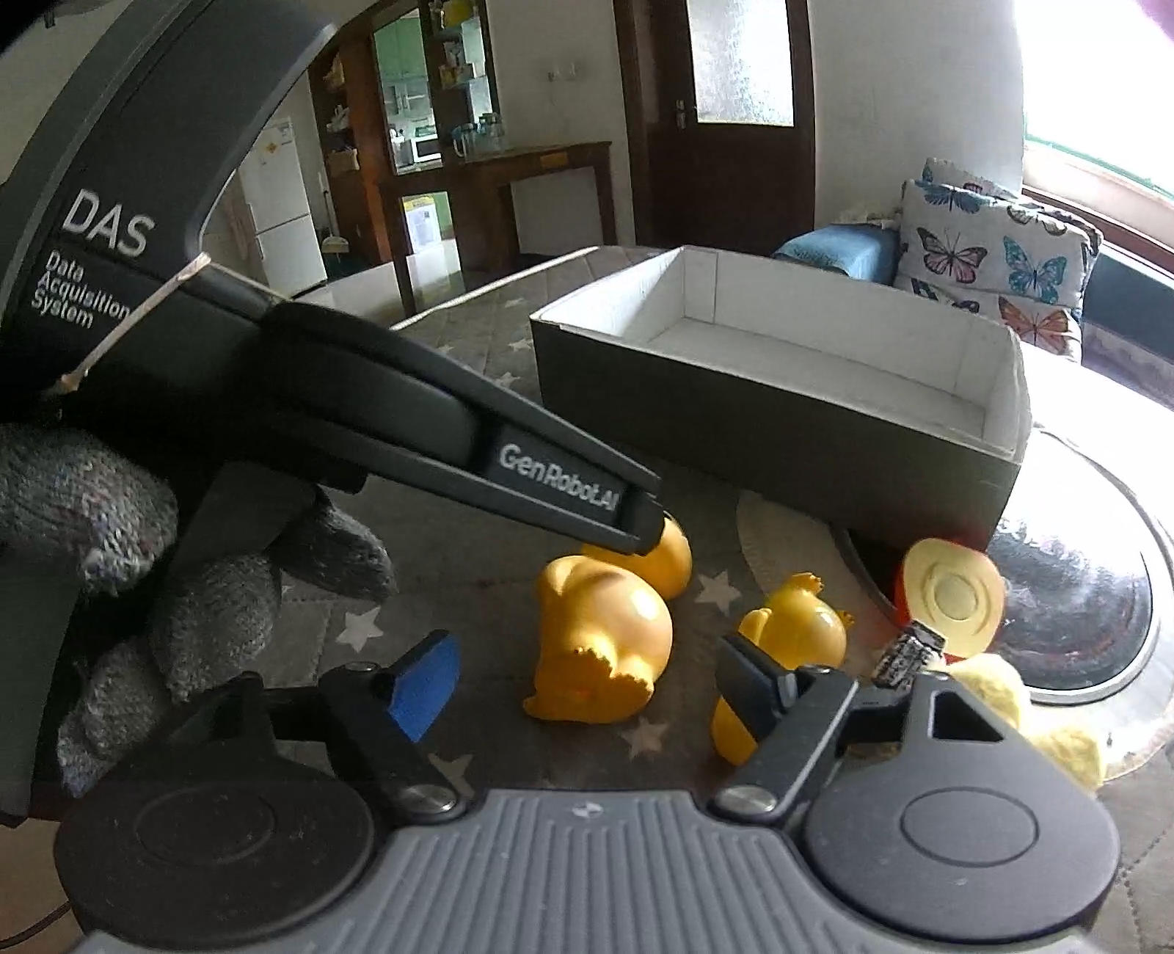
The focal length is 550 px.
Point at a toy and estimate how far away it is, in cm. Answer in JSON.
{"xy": [605, 630], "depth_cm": 17.3}
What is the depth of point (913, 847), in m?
0.043
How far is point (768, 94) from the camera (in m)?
1.766
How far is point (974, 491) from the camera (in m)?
0.200
